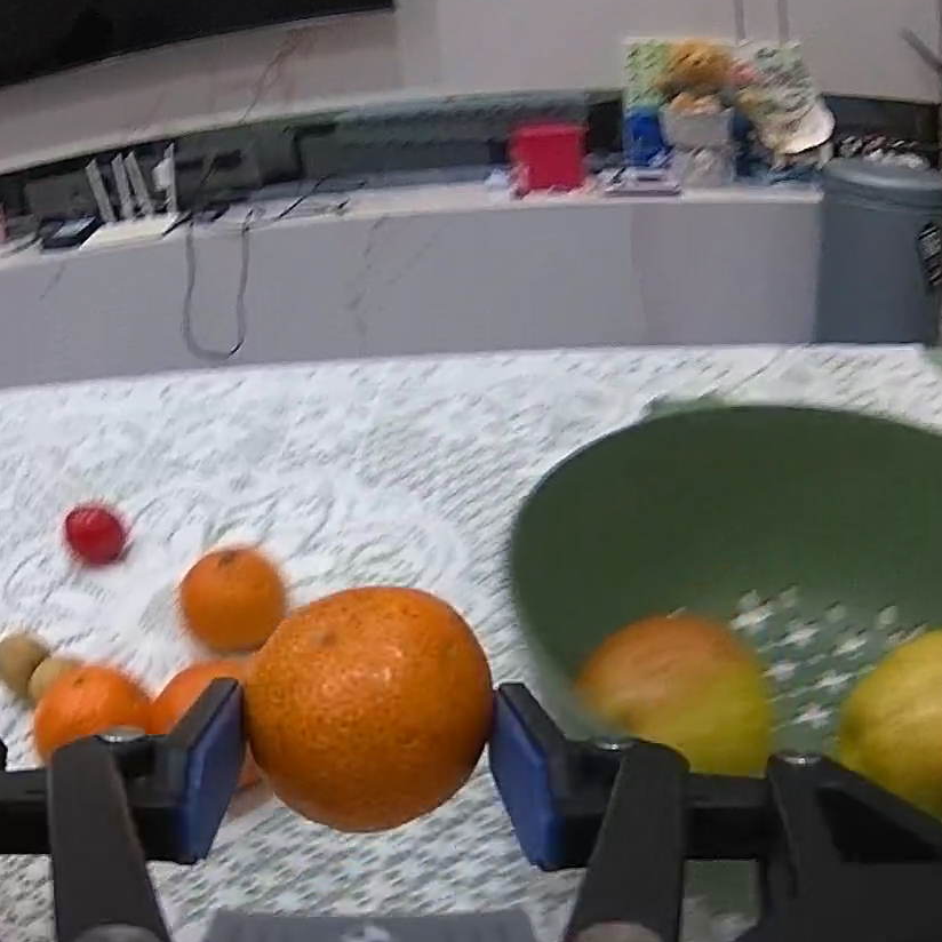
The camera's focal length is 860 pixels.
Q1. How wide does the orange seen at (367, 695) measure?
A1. Maybe 0.040 m.

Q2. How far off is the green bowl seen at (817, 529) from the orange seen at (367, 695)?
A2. Roughly 0.243 m in a straight line.

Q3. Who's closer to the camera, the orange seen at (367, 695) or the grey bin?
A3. Should be the orange.

